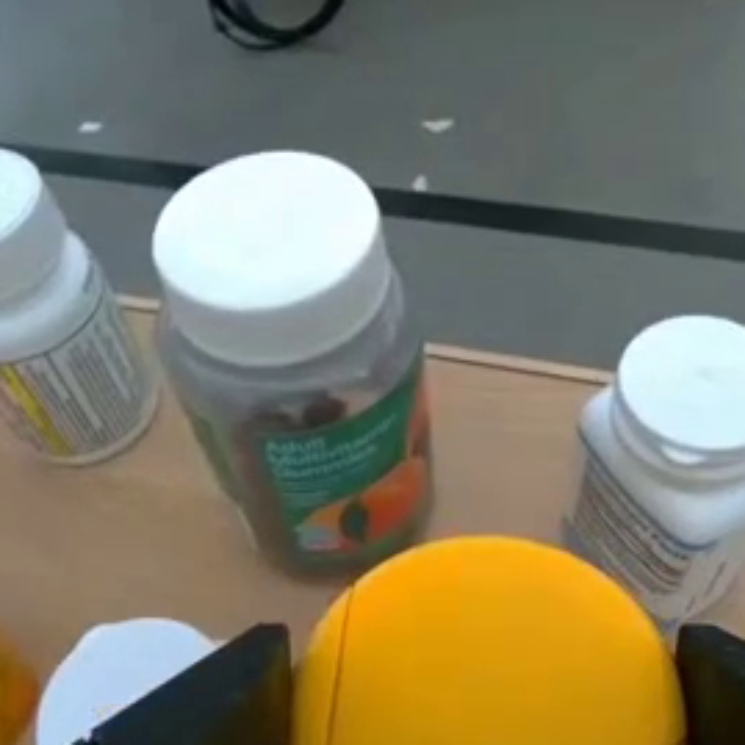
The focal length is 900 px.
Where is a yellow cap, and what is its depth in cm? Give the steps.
Position in the image: (486, 688)
Endpoints: (294, 739), (682, 739)
Size in pixels = 682 - 294 = 388 px
Actual size: about 4.1 cm
Depth = focal length * actual size / size in pixels = 900 * 4.1 / 388 = 9.5 cm
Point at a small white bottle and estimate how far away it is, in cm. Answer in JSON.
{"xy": [682, 494], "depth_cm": 20.9}
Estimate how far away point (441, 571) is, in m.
0.105
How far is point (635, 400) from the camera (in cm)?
20.2
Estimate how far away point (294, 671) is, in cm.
10.4
